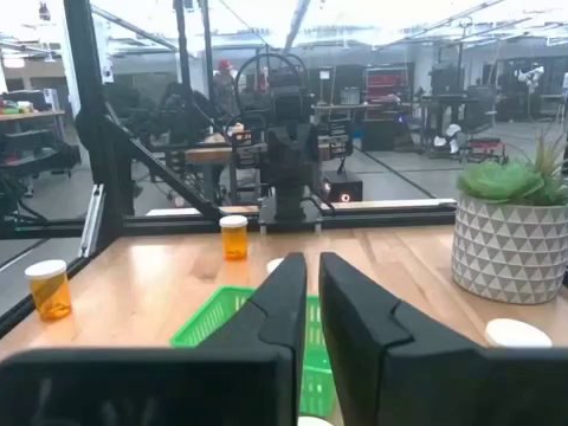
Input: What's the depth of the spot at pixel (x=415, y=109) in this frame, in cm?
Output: 445.4
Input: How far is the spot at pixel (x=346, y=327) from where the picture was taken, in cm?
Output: 8.3
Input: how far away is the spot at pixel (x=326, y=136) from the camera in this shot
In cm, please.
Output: 60.1
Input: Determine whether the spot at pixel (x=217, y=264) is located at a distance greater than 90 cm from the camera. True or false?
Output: False
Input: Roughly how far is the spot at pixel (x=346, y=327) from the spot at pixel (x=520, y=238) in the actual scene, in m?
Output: 0.446
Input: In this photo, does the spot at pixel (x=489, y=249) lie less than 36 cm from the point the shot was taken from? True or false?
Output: False
